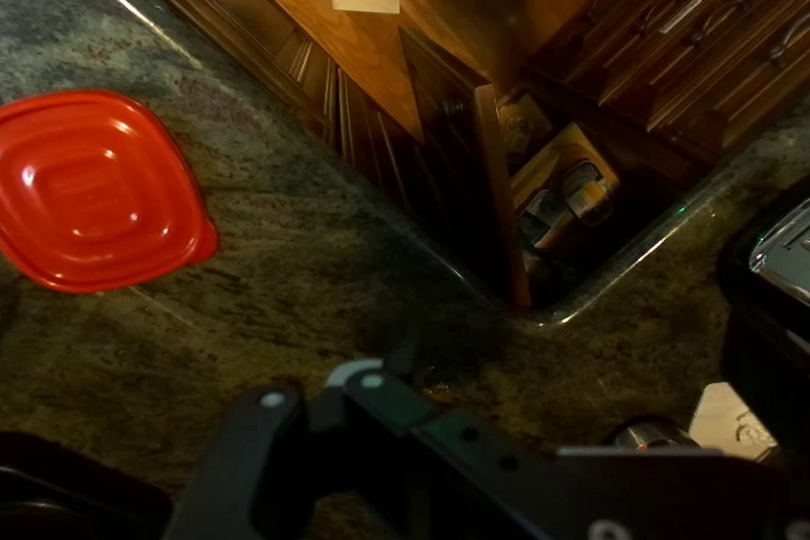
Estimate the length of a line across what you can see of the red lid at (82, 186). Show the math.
Physical span ≈ 16.0 cm
Endpoints: (50, 93), (119, 288)
Span in pixels = √((119 - 50)² + (288 - 93)²) = 207 px
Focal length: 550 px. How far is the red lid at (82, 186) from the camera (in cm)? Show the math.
Distance = focal length × physical span / span in pixels = 550 × 16.0 / 207 = 42.5 cm
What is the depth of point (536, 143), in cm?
119.3
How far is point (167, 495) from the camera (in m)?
0.607
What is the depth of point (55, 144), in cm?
42.6
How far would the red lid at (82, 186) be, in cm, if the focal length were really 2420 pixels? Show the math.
Distance = focal length × physical span / span in pixels = 2420 × 16.0 / 207 = 187.1 cm
